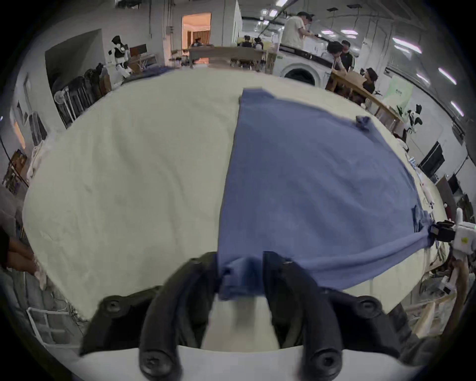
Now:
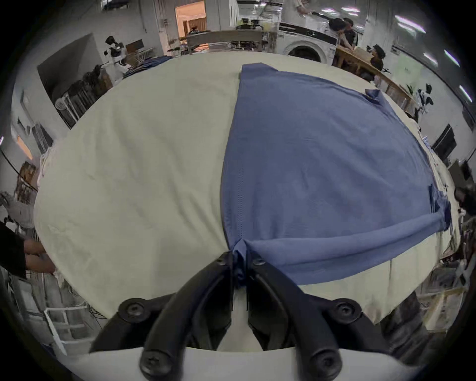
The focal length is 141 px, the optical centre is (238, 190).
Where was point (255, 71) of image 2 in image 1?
[255, 96]
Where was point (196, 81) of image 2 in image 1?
[197, 100]
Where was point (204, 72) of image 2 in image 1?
[205, 90]
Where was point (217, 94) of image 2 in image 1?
[217, 117]
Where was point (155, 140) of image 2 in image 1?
[155, 157]
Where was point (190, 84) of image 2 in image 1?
[191, 102]
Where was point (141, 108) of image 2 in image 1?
[141, 119]
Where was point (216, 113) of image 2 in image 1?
[216, 138]
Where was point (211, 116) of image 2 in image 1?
[211, 140]
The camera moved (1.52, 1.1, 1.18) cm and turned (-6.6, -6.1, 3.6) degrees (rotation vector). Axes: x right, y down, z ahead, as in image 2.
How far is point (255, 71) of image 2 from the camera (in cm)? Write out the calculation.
In image 1: (255, 96)
Lens distortion: too large to triangulate
Estimated depth ≈ 26.0 cm
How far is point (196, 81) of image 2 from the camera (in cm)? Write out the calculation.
In image 1: (197, 100)
Lens distortion: too large to triangulate
Estimated depth ≈ 25.8 cm
